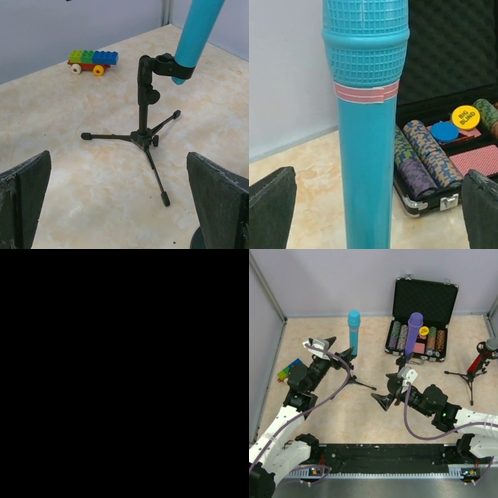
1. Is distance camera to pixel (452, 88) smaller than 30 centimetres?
No
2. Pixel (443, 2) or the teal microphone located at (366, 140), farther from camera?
pixel (443, 2)
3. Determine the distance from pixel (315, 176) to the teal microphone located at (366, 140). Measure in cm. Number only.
41.1
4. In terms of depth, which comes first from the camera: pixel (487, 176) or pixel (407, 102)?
pixel (487, 176)
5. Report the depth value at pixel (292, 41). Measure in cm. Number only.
59.1
